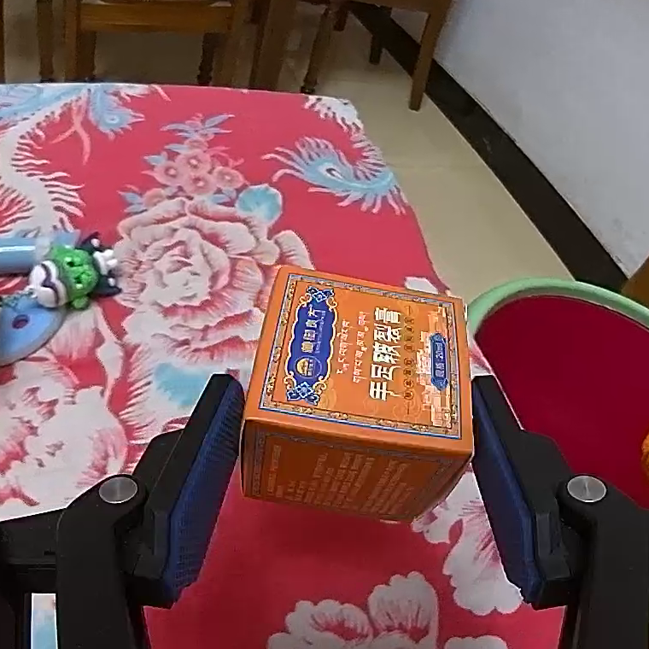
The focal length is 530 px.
the orange carton how wide
Report lengths in cm. 4.6
